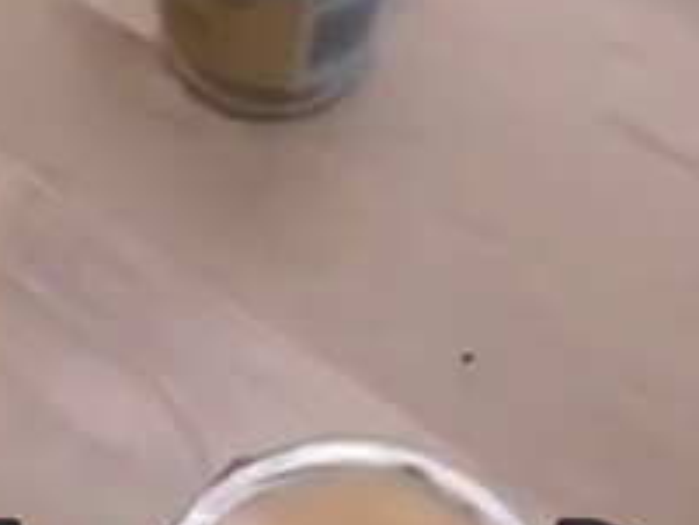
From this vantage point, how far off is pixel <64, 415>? 25.4 cm
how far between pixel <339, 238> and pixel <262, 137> 3.3 cm
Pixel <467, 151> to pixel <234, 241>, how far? 6.3 cm
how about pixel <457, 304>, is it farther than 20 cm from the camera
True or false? True
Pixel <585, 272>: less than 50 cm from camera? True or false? True
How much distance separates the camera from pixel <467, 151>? 29.2 cm
